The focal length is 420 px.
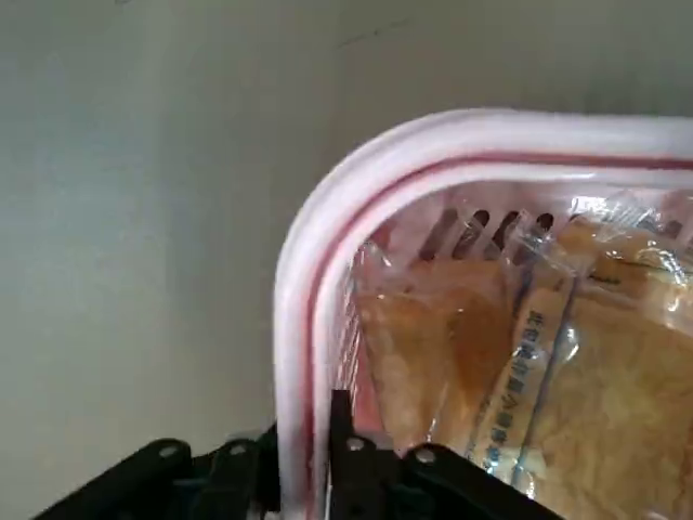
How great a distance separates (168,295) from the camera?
0.848 ft

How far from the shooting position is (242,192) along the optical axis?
23.9 centimetres

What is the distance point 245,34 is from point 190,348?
18.8 centimetres

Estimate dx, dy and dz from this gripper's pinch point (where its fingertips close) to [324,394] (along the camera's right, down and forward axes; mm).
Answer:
(2, -18, -42)

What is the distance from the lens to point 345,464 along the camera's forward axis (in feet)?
0.330

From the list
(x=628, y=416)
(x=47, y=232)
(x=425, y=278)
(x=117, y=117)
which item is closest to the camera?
(x=628, y=416)

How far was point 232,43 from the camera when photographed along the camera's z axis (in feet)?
0.716

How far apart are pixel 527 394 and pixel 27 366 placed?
30.7 cm

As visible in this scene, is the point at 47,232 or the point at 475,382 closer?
the point at 475,382

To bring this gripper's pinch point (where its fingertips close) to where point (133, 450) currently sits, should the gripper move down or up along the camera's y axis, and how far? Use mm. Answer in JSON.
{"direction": "down", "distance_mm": 78}

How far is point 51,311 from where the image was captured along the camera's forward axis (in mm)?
265

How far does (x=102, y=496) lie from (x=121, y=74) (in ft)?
0.705

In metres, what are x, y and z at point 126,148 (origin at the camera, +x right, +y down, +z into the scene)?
(-0.125, -0.064, 0.235)

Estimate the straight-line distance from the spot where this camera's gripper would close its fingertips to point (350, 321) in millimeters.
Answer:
50

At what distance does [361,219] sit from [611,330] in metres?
0.105

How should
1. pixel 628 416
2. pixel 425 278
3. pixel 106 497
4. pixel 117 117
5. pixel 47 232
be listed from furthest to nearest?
pixel 47 232 → pixel 117 117 → pixel 425 278 → pixel 628 416 → pixel 106 497

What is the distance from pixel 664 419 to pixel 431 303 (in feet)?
0.285

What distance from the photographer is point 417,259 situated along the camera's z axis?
0.727 ft

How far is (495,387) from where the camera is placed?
14.9 centimetres

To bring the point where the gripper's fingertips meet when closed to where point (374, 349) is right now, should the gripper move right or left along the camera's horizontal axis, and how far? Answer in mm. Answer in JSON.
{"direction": "right", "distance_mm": 20}

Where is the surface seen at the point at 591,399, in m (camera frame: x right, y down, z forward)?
(0.082, 0.046, 0.139)

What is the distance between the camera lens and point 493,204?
0.216 m

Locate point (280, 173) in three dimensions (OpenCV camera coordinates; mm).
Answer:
(-37, -49, 235)

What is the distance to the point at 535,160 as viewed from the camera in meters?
0.093

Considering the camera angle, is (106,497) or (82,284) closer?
(106,497)

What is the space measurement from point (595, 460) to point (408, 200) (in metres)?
0.111

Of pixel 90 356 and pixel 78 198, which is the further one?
pixel 90 356
